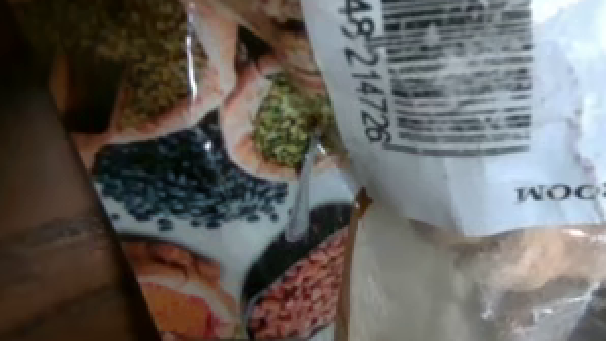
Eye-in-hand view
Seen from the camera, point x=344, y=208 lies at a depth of 3.0 inches.
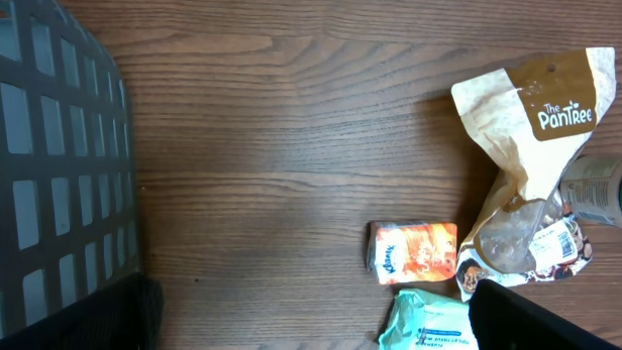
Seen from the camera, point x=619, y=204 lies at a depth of 10.6 inches.
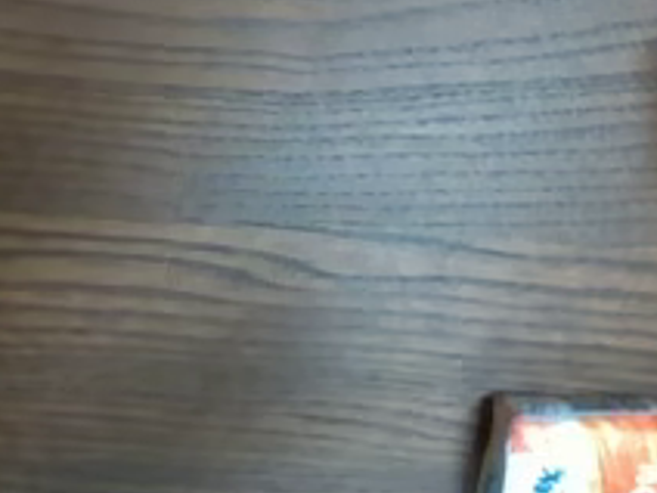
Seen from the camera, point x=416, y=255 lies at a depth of 12.1 inches.
